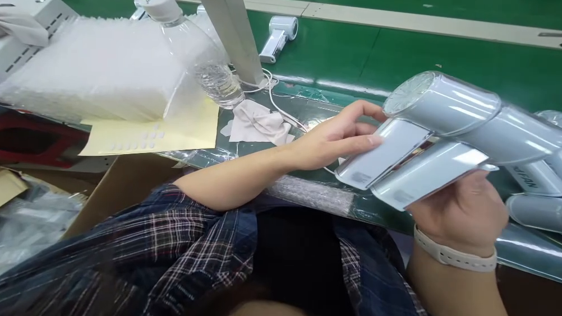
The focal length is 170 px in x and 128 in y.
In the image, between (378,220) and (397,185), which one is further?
(378,220)

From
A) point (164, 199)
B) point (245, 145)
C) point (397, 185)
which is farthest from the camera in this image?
point (245, 145)

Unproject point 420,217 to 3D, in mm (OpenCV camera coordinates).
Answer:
(165, 91, 219)

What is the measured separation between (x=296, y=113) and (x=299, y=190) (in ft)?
0.638

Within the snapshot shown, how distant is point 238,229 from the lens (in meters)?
0.223

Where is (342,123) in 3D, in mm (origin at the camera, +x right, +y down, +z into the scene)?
(63, -48, 175)

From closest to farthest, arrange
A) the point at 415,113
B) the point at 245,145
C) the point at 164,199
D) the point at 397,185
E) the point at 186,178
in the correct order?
the point at 415,113 → the point at 397,185 → the point at 164,199 → the point at 186,178 → the point at 245,145

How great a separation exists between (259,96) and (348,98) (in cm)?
18.9

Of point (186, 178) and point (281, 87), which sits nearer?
point (186, 178)

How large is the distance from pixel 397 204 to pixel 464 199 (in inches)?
2.28

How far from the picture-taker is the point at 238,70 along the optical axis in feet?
1.026

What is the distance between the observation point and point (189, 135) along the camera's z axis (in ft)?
1.143

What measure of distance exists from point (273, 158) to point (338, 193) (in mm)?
154

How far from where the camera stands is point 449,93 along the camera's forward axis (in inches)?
5.01

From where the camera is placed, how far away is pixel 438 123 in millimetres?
140

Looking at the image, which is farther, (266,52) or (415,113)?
(266,52)

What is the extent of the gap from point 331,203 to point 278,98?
0.284 metres

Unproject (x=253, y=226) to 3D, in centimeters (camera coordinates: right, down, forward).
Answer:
(-3.4, 10.8, 22.9)

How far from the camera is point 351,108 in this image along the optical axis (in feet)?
0.572

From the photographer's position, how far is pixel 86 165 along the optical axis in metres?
1.271

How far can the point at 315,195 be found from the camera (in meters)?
0.298

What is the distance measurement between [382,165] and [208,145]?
0.296 m

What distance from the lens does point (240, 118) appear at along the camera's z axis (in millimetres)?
340
